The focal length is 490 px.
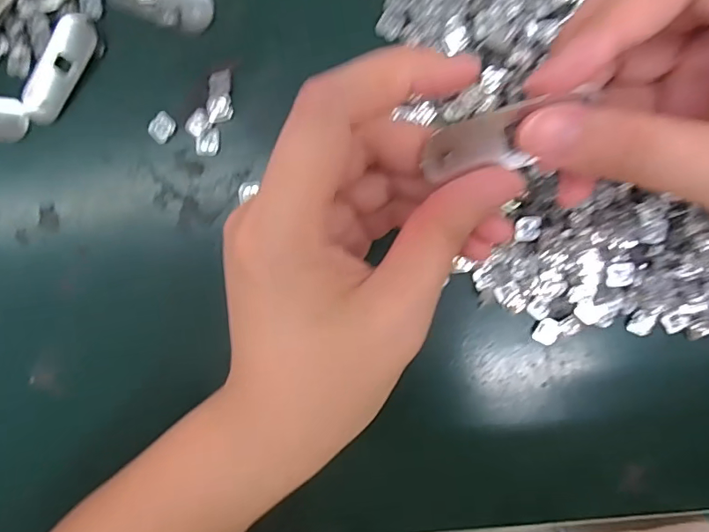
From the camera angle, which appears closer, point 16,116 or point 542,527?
point 16,116

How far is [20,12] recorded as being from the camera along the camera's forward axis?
0.686ft

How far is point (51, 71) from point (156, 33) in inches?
2.02

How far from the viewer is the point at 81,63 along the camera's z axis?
0.215 m

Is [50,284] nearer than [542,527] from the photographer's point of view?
Yes

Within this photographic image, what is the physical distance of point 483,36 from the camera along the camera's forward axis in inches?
8.50

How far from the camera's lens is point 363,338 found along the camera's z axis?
13.8 centimetres

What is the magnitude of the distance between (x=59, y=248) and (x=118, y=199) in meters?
0.040

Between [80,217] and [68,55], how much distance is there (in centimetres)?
7.4

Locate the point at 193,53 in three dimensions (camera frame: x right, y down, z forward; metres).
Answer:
(-0.073, -0.097, 0.218)

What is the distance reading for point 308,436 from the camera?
0.151m

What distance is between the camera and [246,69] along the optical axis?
0.724 ft

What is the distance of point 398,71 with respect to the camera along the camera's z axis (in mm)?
122

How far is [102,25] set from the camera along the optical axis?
21.4 cm

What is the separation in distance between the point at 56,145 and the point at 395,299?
187mm

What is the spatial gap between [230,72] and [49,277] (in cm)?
13.4

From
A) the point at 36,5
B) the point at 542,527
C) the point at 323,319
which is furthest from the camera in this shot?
the point at 542,527

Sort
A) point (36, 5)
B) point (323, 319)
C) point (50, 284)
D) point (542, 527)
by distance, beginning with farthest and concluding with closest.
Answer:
point (542, 527)
point (50, 284)
point (36, 5)
point (323, 319)

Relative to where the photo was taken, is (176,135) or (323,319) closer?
(323,319)

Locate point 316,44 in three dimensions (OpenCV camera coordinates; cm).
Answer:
(-1.7, -10.0, 22.1)

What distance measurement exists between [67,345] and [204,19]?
0.172 metres

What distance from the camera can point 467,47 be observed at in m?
0.217

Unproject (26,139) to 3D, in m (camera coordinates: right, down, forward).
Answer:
(-0.155, -0.060, 0.222)
